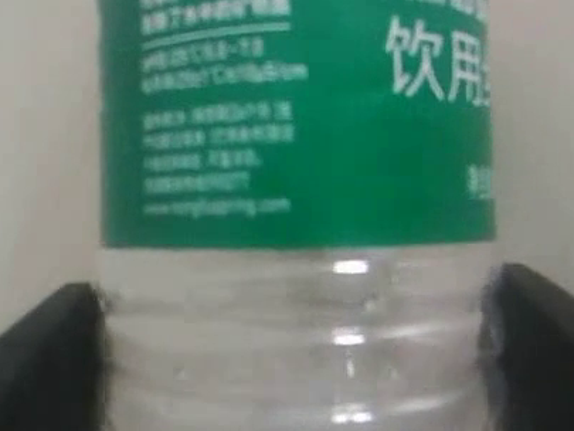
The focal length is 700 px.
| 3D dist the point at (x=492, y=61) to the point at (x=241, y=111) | 8 cm. |
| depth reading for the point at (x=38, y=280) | 20 cm. |
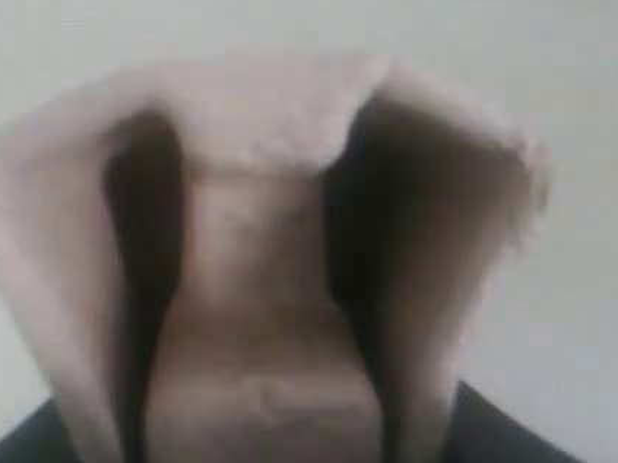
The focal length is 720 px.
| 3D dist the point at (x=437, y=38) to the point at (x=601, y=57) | 6 cm. |
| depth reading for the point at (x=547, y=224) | 29 cm. |
